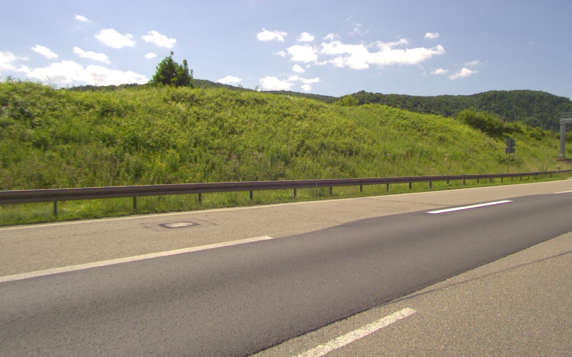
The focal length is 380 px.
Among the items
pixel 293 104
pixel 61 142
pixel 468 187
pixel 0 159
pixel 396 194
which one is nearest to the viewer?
pixel 0 159

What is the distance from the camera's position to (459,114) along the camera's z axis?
51216 millimetres

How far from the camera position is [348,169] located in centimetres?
2103

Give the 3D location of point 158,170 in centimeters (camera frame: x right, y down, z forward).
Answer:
(-496, -32, 1488)

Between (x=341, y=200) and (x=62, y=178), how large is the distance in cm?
956

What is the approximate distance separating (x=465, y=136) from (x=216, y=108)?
3127 cm

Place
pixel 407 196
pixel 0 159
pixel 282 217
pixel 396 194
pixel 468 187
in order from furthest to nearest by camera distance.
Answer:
pixel 468 187 > pixel 396 194 > pixel 407 196 > pixel 0 159 > pixel 282 217

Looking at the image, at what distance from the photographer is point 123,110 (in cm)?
1774

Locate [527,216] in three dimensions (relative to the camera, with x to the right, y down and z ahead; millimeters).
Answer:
(6546, 987, 9904)

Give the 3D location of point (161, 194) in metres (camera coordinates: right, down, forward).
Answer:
(-3.92, 0.49, 12.15)

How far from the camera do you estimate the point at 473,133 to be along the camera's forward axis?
44527 mm

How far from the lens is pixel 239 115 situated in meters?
21.7

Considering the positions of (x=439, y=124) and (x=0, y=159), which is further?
(x=439, y=124)

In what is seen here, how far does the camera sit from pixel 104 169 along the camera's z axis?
13679 millimetres

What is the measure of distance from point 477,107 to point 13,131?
174 feet

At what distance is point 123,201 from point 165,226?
3326 millimetres

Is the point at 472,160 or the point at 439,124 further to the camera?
the point at 439,124

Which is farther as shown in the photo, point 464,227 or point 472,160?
point 472,160

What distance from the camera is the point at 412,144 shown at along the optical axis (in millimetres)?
29197

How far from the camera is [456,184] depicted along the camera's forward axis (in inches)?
851

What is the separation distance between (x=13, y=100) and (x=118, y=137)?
3899 mm

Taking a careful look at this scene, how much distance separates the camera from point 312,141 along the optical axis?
2149 centimetres

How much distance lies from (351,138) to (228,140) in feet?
30.1
